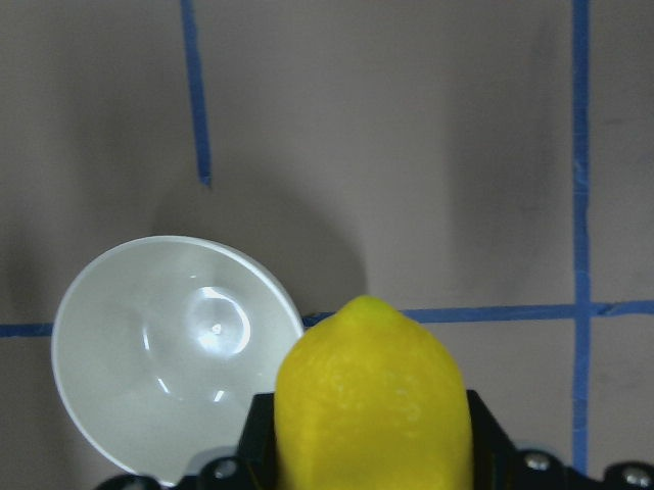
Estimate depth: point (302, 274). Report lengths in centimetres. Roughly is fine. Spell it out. Thirty-three centimetres.
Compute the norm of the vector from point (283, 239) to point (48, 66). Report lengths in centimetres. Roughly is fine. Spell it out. Twenty centimetres.
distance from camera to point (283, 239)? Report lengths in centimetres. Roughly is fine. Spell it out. Thirty-two centimetres.
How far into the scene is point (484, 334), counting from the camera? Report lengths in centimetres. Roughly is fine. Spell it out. Thirty-two centimetres.
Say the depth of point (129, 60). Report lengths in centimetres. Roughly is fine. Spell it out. Thirty-one centimetres.
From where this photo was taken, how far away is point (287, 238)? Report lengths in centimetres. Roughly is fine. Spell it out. Thirty-two centimetres.
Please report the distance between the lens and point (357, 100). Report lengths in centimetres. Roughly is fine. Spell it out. Thirty centimetres.
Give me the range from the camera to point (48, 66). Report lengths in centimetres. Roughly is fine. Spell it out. Thirty-two centimetres.
